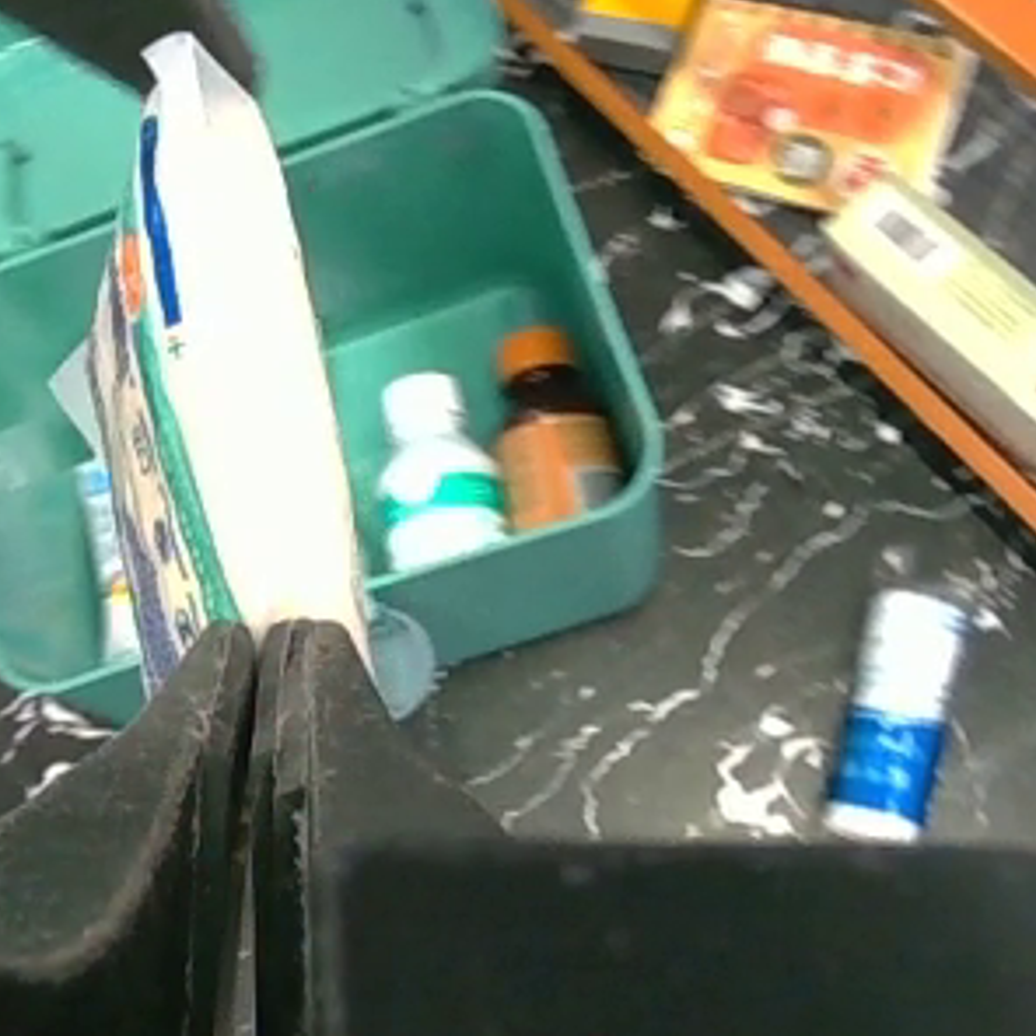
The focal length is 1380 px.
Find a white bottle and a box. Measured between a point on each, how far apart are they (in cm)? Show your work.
White bottle: pixel (442, 498), depth ≈ 49.1 cm
Box: pixel (939, 295), depth ≈ 45.9 cm
Difference in the image plane ≈ 17.8 cm
Depth difference = 49.1 − 45.9 = 3.2 cm
Total distance = √(difference in the image plane² + depth difference²) = √(17.8² + 3.2²) = 18.1 cm
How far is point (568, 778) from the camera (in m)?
0.493
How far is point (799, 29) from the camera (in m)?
0.551
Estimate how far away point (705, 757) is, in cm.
48.3
